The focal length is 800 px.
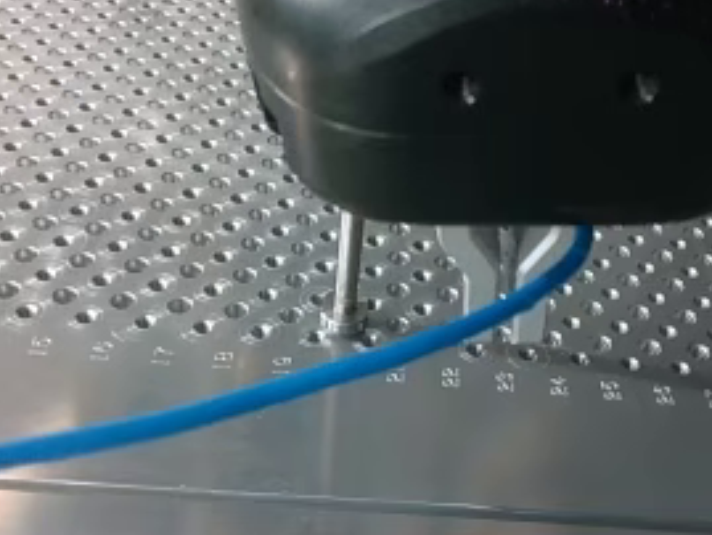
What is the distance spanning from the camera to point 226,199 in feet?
1.17

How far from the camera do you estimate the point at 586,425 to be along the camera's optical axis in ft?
0.90

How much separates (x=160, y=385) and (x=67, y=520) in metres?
0.05

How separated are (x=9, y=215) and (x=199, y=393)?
4.85 inches

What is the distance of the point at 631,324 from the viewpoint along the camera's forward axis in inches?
12.38

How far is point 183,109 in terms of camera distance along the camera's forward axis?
41.0 centimetres

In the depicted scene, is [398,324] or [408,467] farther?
[398,324]

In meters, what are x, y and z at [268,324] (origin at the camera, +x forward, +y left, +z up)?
(0.300, 0.032, -0.021)

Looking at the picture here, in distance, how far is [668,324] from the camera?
31.6 cm

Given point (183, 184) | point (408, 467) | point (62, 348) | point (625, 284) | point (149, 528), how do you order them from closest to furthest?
point (149, 528)
point (408, 467)
point (62, 348)
point (625, 284)
point (183, 184)

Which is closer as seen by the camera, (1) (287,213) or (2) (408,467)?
(2) (408,467)

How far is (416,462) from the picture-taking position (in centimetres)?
25.7

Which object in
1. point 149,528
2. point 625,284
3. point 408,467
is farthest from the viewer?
point 625,284

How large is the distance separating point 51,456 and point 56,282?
0.09 meters

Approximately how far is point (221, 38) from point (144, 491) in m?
0.30

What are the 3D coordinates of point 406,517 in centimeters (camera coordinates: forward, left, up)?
(24.1, -1.5, -7.6)

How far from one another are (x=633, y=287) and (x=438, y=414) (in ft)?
0.39

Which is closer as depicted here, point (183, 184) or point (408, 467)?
point (408, 467)

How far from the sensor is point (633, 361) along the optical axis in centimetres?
29.9

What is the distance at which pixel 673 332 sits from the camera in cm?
31.3

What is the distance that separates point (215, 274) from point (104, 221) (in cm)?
5.5

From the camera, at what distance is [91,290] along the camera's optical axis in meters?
0.31

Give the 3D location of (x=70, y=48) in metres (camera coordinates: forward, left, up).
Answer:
(0.445, 0.148, 0.114)
